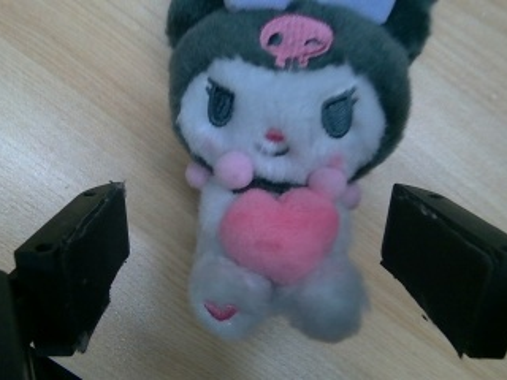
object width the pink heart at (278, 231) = 1.1 inches
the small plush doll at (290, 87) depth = 3.4 inches
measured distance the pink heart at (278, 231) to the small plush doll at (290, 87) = 1.4 inches
